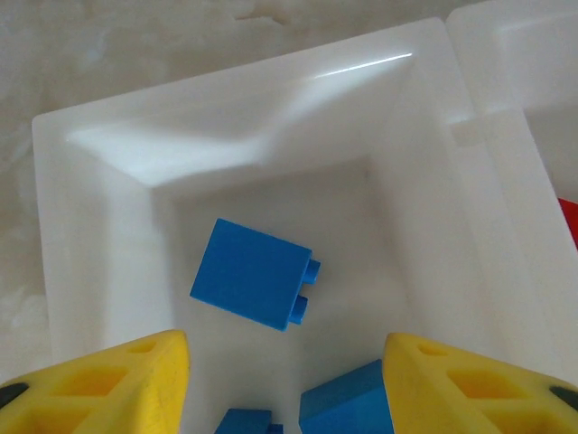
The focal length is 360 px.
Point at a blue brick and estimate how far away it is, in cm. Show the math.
Position in the image: (248, 285)
Edges: (202, 258), (300, 291)
Span in the image = sqrt((300 - 202)^2 + (291 - 258)^2) = 103 px
True span: about 3.9 cm
Depth = focal length * true span / span in the image = 360 * 3.9 / 103 = 13.6 cm
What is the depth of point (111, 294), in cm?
10.6
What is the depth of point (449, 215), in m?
0.101
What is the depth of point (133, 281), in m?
0.121
